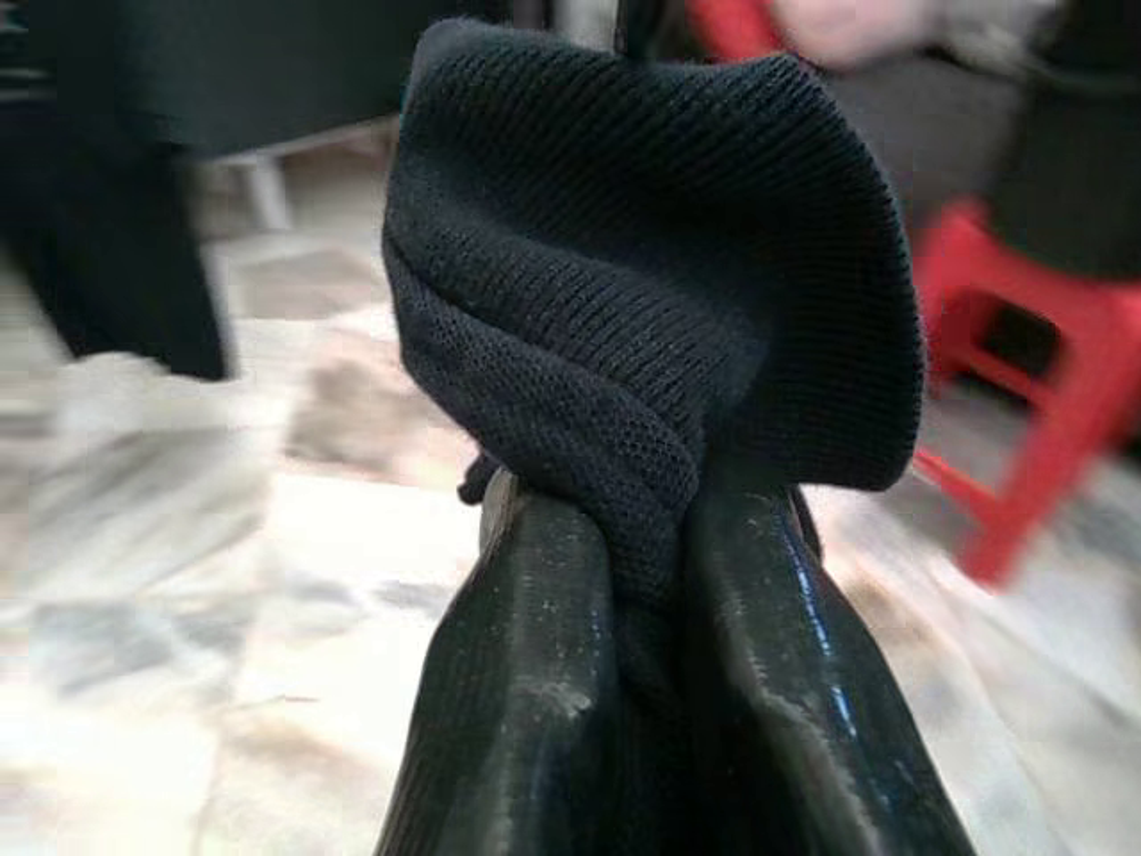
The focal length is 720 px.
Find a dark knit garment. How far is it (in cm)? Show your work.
Position in the image: (648, 259)
Opposite edges: (502, 463), (910, 288)
Size in the image = √((910 - 502)² + (463 - 288)²) = 444 px
True size ≈ 4.9 cm
Depth = focal length × true size / size in the image = 720 × 4.9 / 444 = 7.9 cm
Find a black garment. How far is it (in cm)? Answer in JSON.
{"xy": [84, 236], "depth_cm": 76.9}
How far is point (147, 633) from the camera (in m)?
0.82
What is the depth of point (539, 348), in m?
0.08
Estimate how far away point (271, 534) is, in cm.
91.9
